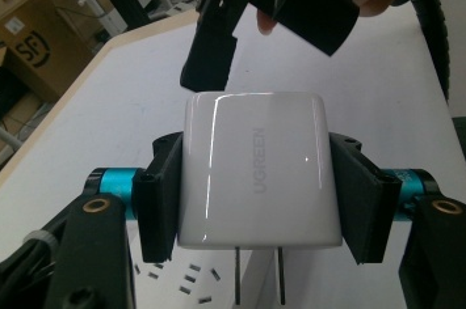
need width of the white UGREEN charger
Use a full sentence. Measured across, the white UGREEN charger comes to 4.7 cm.
What's the camera's distance to the white UGREEN charger? Use a full sentence. Along the camera's viewing axis, the white UGREEN charger is 8.6 cm out.
